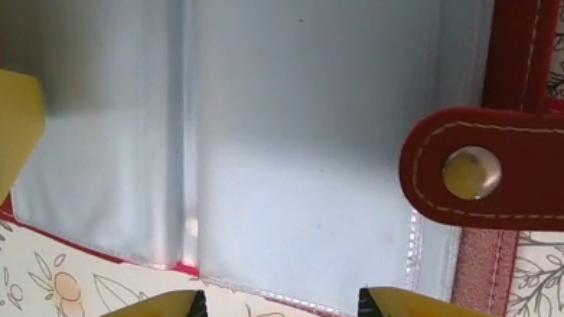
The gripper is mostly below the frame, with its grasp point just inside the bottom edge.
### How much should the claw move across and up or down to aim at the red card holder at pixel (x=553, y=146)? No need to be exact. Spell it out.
right: two inches; up: one inch

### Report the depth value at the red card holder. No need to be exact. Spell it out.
four inches

